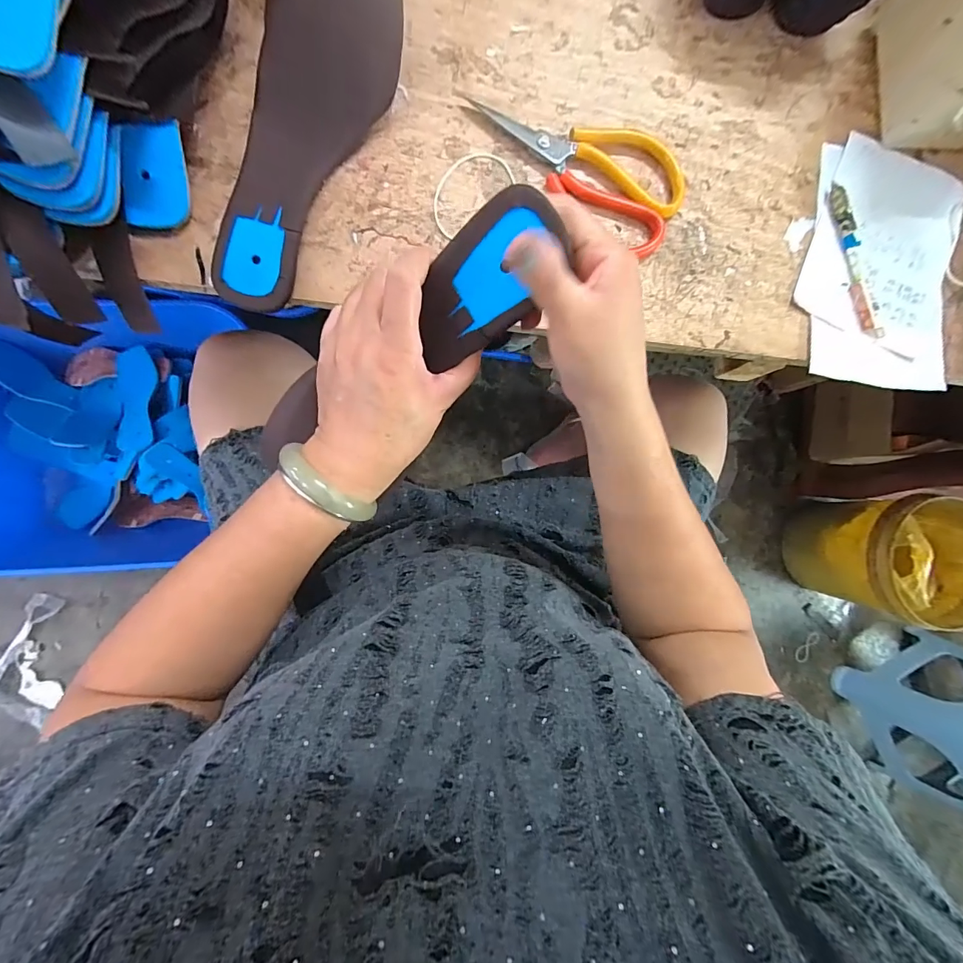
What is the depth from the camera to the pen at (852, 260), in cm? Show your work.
Opposite edges: (833, 181), (872, 338)
True size parallel to the image plane ≈ 14.2 cm
Size in the image = √((872 − 833)² + (338 − 181)²) = 162 px
Focal length ≈ 420 px
Distance from the camera = focal length × true size ÷ size in the image = 420 × 14.2 ÷ 162 = 36.8 cm
